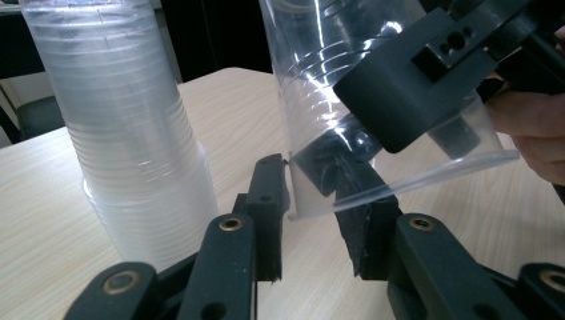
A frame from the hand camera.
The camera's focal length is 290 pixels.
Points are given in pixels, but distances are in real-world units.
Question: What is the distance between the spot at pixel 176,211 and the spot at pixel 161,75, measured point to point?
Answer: 76mm.

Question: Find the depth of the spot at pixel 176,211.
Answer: 168mm.

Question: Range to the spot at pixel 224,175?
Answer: 322mm.

